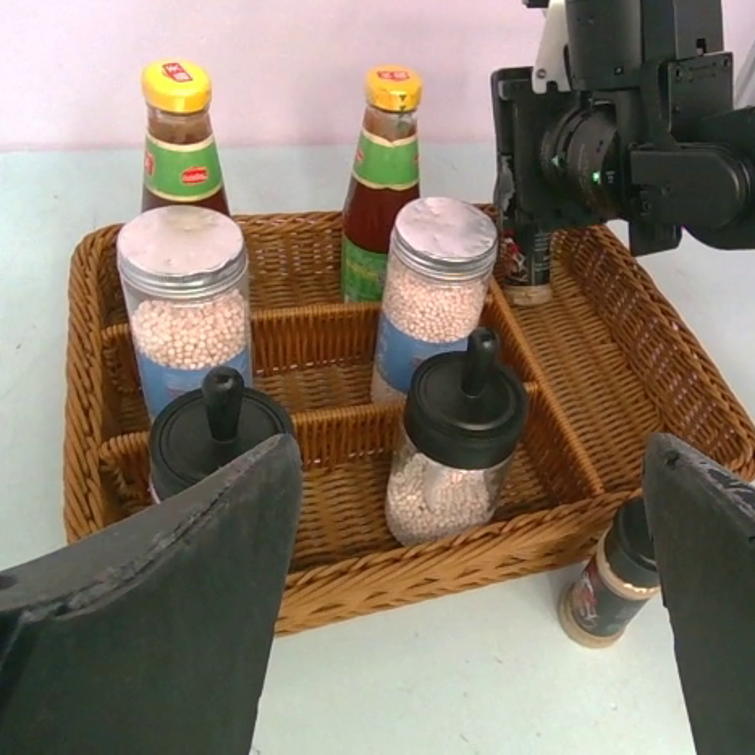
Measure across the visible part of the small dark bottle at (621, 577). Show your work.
Real size ~ 3.4 cm
Edges: (592, 559), (651, 597)
Size in the image = sqrt((651 - 592)**2 + (597 - 559)**2) = 70 px
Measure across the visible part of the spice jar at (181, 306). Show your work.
Real size ~ 5.6 cm
Edges: (129, 317), (246, 294)
Size in the image = sqrt((246 - 129)**2 + (317 - 294)**2) = 119 px
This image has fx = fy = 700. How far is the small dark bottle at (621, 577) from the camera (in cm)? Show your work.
Depth = focal length * real size / size in the image = 700 * 3.4 / 70 = 34.0 cm
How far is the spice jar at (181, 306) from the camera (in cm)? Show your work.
Depth = focal length * real size / size in the image = 700 * 5.6 / 119 = 32.9 cm
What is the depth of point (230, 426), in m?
0.292
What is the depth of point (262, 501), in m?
0.121
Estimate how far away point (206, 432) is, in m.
0.298
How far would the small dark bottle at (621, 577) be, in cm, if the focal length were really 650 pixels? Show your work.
Depth = focal length * real size / size in the image = 650 * 3.4 / 70 = 31.6 cm
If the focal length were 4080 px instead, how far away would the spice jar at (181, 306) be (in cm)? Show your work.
Depth = focal length * real size / size in the image = 4080 * 5.6 / 119 = 192.0 cm
